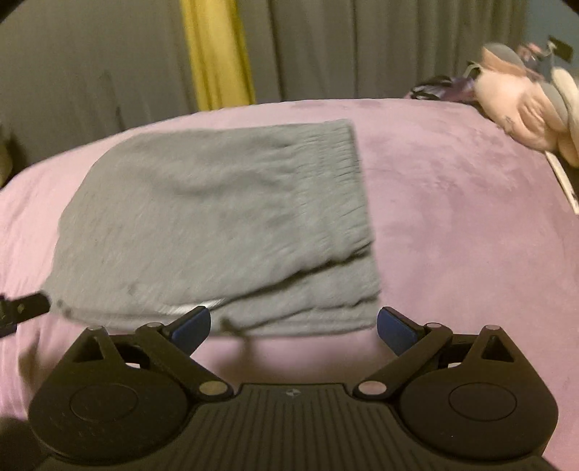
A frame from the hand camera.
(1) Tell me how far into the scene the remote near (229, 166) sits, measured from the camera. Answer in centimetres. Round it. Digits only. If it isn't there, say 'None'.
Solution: None
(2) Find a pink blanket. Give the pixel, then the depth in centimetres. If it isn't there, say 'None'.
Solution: (452, 225), 24 cm
